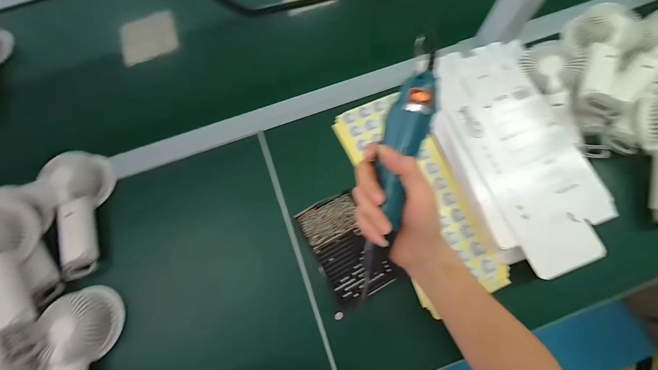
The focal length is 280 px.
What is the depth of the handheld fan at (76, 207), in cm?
41.0
